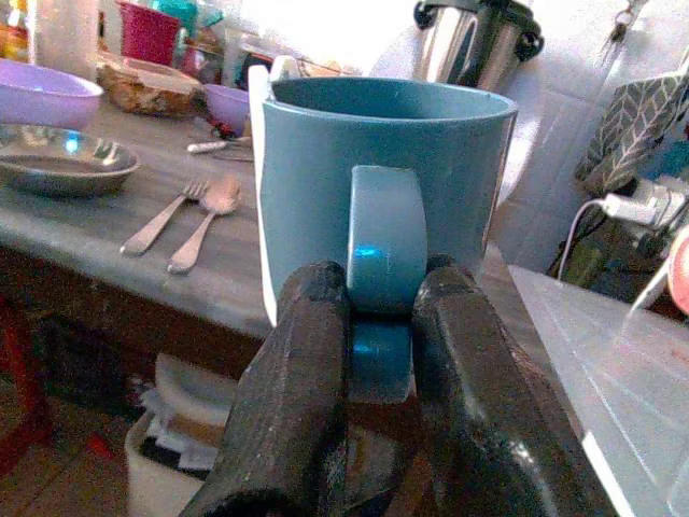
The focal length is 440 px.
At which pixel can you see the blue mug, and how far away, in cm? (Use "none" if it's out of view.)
(382, 184), 9.5 cm

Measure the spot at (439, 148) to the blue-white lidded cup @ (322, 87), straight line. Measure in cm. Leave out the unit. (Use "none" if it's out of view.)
none

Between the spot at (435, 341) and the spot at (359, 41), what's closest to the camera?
spot at (435, 341)

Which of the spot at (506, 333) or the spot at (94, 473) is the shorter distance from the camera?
spot at (506, 333)

